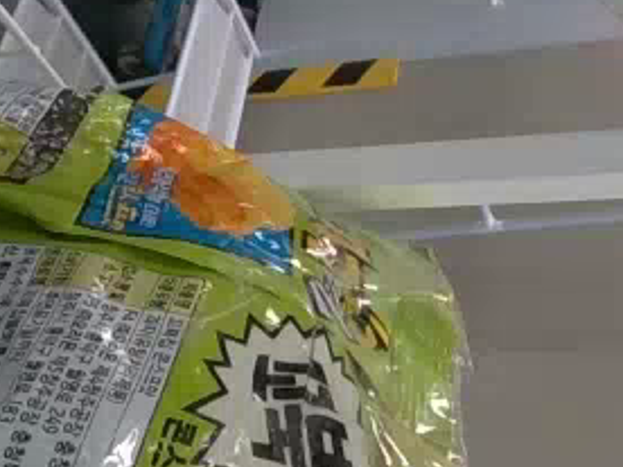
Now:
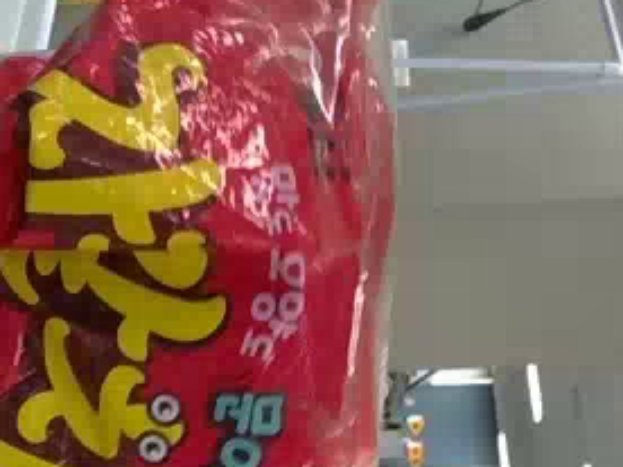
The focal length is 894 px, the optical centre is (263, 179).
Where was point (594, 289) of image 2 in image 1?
out of view
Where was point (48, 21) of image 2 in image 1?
[237, 117]
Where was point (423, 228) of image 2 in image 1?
out of view
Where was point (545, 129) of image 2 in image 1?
out of view
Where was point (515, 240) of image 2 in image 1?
out of view
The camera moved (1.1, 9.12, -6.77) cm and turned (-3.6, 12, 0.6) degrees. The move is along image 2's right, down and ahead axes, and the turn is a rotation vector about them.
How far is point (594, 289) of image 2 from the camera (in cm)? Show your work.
Same point in image 1: out of view, so can't triangulate
Depth ≈ 187.4 cm
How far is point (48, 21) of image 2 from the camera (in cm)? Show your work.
Same point in image 1: (237, 117)
Lens distortion: small
Corrected for the turn = (237, 117) rotated by (3.6, -12, -0.6) degrees = (44, 59)
Parallax in y = 59 - 21 = 38 px
Pixels from centre = 59 - 179 = -120 px
Depth = (focal length · move down - pixels from centre · move ahead) / parallax = (894 · 9.12 - (-120) · (-6.77)) / 38 = (8153.28 - 812.4) / 38 = 7340.88 / 38 = 193.2 cm
